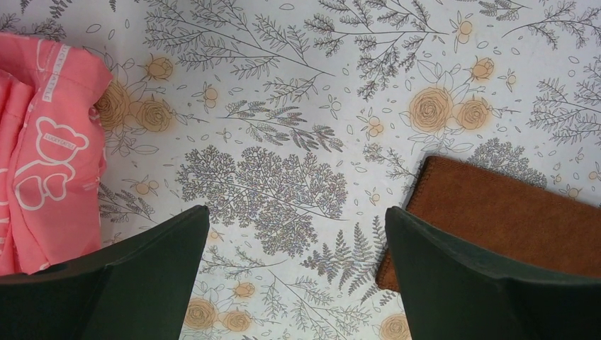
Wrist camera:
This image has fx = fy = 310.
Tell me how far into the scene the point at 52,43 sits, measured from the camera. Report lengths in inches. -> 7.8 inches
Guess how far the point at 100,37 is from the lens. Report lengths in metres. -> 0.237 metres
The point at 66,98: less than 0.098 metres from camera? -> no
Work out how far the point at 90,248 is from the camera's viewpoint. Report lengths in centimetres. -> 24.9 centimetres
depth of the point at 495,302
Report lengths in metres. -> 0.066 metres
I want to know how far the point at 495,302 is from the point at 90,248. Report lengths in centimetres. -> 28.6 centimetres
